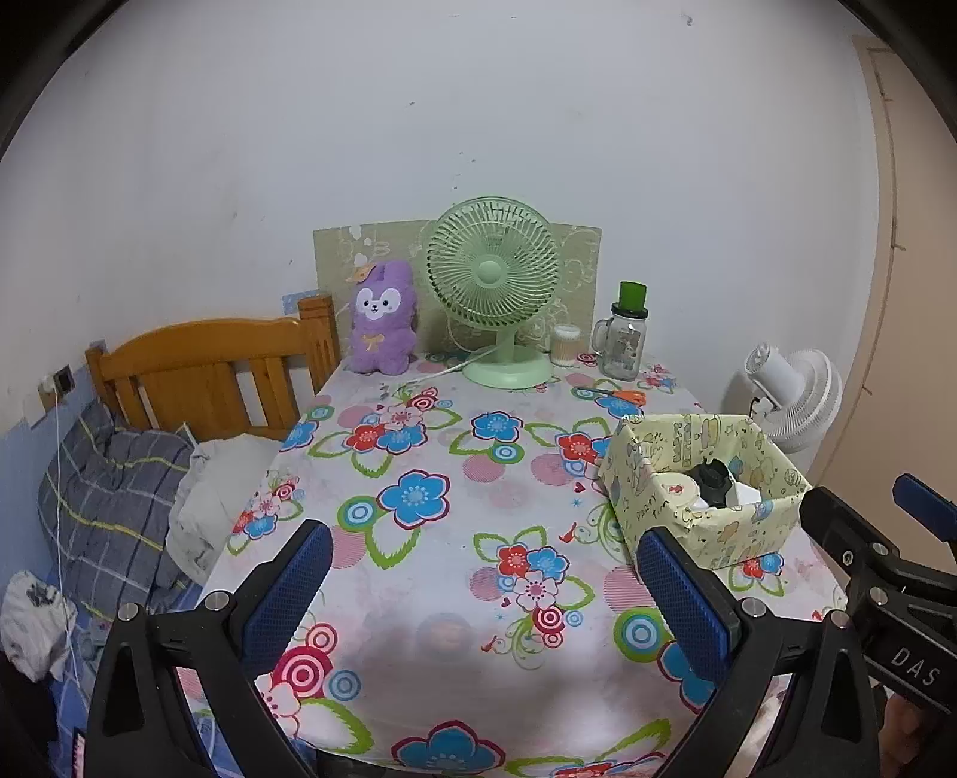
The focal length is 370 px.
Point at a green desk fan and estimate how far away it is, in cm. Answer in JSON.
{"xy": [493, 252], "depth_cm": 48.6}
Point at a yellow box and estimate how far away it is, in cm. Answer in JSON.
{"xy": [755, 522], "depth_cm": 25.7}
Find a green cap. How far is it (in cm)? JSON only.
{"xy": [633, 292], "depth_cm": 60.0}
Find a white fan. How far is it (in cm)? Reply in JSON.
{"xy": [799, 395], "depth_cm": 63.7}
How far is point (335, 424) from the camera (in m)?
0.539
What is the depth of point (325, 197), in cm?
59.5
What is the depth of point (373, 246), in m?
0.660
